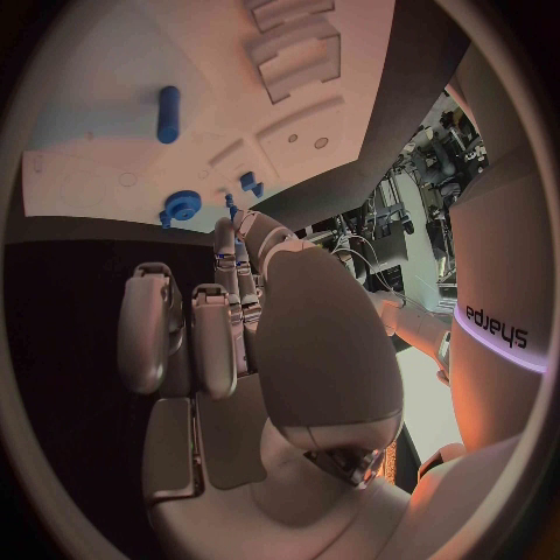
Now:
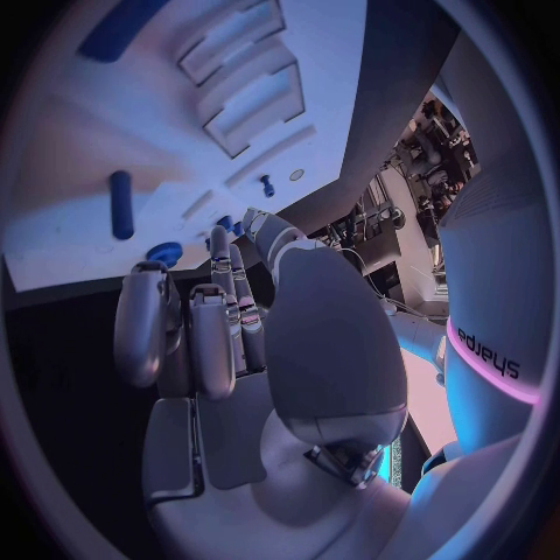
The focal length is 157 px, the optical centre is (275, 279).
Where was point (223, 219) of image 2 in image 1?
[247, 175]
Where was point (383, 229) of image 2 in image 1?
[392, 231]
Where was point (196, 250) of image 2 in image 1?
[214, 207]
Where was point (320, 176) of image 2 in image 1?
[341, 153]
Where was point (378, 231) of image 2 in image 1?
[387, 232]
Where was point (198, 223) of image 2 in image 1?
[223, 174]
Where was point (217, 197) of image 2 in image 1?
[246, 149]
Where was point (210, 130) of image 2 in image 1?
[262, 70]
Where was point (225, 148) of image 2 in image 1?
[269, 92]
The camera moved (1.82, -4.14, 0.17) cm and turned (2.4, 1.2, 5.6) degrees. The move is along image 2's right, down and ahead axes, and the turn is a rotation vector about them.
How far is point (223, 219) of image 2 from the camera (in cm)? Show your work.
Match in image 1: (247, 175)
Lens distortion: too large to triangulate
Estimated depth ≈ 21.7 cm
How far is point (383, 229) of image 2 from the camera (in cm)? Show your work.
Match in image 1: (392, 231)
Lens distortion: too large to triangulate
Estimated depth ≈ 130.0 cm
